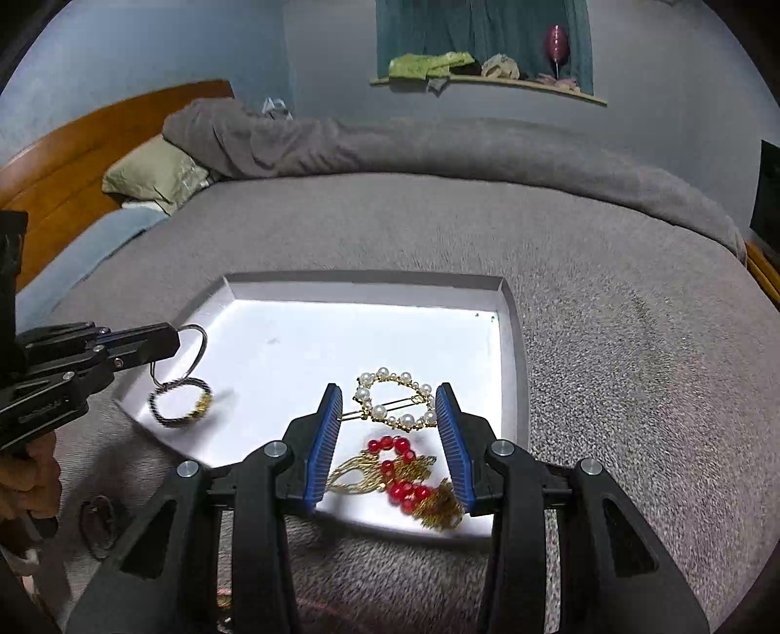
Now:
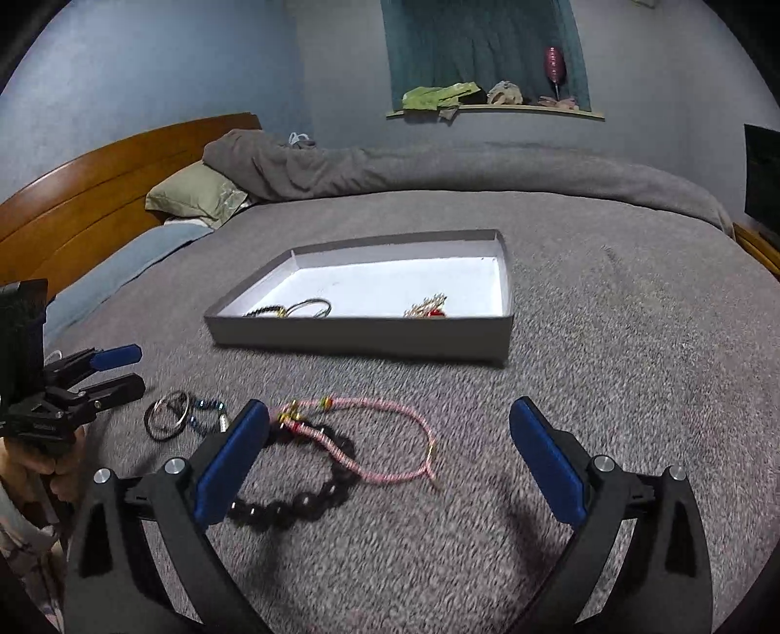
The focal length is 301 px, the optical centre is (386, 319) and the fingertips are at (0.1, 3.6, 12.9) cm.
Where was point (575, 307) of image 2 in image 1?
[599, 422]
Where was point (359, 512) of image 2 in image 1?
out of view
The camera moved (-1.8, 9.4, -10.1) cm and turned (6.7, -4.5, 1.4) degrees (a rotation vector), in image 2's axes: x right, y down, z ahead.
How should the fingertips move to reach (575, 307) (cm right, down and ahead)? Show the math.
Match in image 1: (599, 422)
Lens distortion: too large to triangulate
Depth by eye ≈ 23.4 cm
Right of the camera ≈ 17.2 cm
Down from the camera ≈ -1.1 cm
From the fingertips = (right, down, depth) - fingertips = (17.2, -1.1, 23.4) - (0.1, 3.6, 12.9) = (17.1, -4.7, 10.5) cm
Between the fingers? no
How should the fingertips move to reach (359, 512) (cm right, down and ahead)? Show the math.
Match in image 1: out of view, so can't triangulate
Depth by eye ≈ 12.2 cm
Right of the camera ≈ -1.3 cm
Down from the camera ≈ 9.2 cm
From the fingertips = (right, down, depth) - fingertips = (-1.3, 9.2, 12.2) - (0.1, 3.6, 12.9) = (-1.4, 5.6, -0.7) cm
Between the fingers? no
